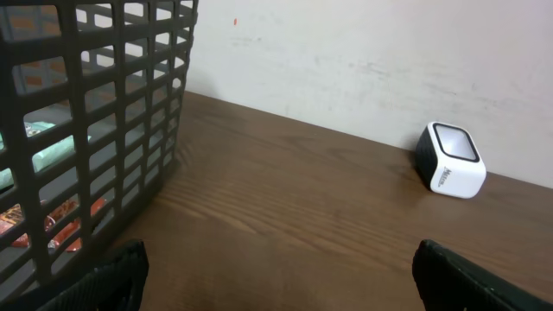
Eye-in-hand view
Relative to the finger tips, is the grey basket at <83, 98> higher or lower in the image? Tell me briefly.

In the image, the grey basket at <83, 98> appears higher than the finger tips.

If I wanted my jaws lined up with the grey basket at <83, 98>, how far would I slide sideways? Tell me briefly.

Best guess: 108 millimeters left.

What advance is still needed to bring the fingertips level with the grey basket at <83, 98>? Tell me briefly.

Roughly 82 millimeters.

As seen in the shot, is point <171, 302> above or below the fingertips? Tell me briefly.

Point <171, 302> appears below the fingertips in the shot.

